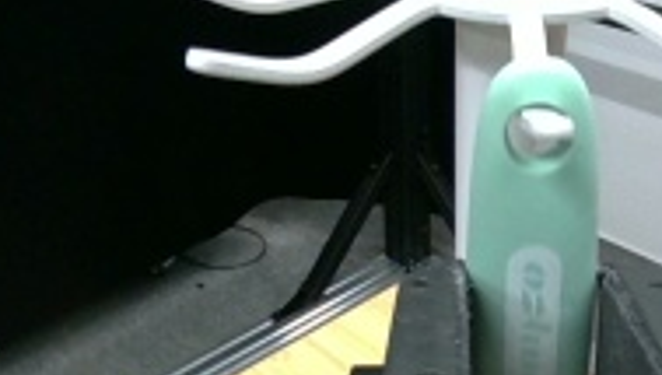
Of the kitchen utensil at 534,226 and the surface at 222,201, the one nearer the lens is the kitchen utensil at 534,226.
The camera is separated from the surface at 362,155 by 1.98 m.
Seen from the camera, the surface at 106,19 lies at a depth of 1.44 m.
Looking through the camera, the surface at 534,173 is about 0.08 m away.
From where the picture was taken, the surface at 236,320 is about 1.69 m away.
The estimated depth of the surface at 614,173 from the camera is 1.62 m.
